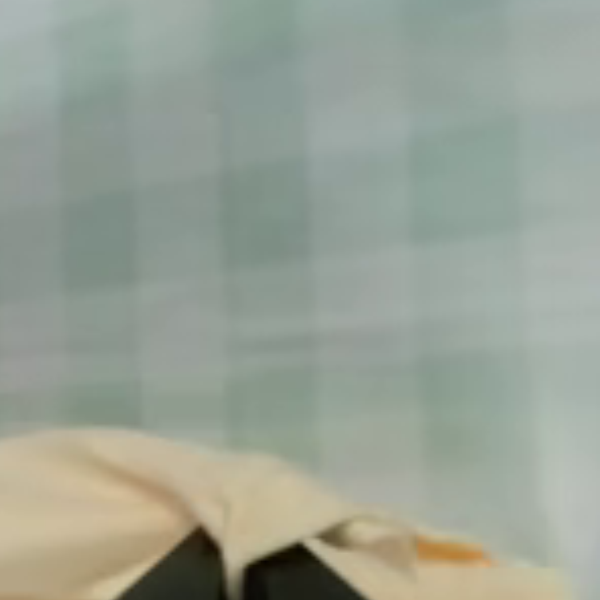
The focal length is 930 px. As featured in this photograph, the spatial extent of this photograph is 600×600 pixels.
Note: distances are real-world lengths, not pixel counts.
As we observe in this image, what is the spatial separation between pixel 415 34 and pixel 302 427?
0.15 meters

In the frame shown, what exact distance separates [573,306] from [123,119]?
206 mm

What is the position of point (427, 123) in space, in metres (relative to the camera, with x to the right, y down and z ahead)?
(0.047, -0.065, 0.355)

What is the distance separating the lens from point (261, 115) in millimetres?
382

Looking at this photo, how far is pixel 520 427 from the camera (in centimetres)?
32.8

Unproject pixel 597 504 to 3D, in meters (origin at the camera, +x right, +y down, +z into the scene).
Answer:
(0.099, 0.069, 0.315)

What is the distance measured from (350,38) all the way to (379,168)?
2.11 inches

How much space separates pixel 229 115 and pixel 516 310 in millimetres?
143

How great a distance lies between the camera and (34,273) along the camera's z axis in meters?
0.42

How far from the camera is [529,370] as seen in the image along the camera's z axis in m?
0.33

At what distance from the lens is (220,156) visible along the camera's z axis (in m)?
0.39

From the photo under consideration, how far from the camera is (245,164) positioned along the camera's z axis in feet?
1.26

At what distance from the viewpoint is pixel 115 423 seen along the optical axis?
1.299 feet

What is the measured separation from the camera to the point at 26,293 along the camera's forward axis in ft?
1.38

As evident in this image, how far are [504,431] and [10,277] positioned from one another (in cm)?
23.4

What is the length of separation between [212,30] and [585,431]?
0.22m

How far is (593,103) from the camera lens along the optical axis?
33.3 cm

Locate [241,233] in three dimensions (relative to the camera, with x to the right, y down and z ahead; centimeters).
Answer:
(-2.4, -2.7, 38.0)
